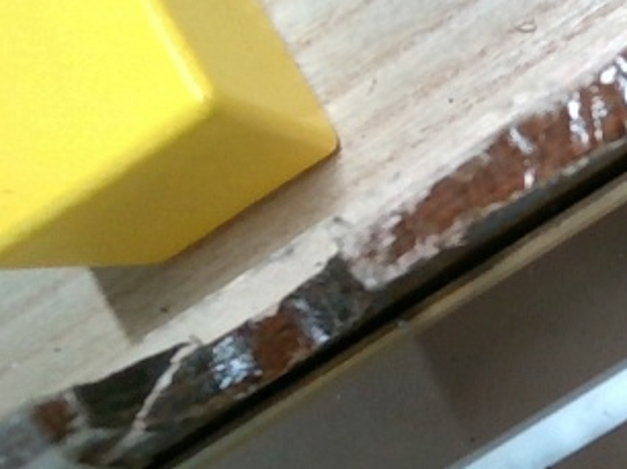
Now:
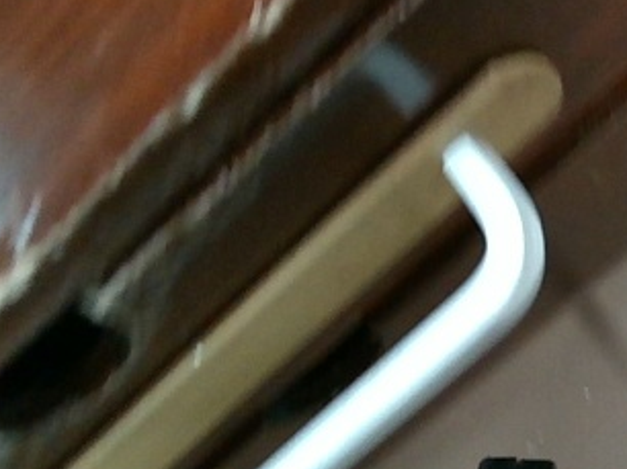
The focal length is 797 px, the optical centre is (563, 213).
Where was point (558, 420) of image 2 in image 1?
hidden
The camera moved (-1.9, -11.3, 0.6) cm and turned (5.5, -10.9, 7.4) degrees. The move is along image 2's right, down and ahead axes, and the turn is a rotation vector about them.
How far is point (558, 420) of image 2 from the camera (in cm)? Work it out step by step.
Same point in image 1: hidden, so can't triangulate
Estimated depth ≈ 30.3 cm
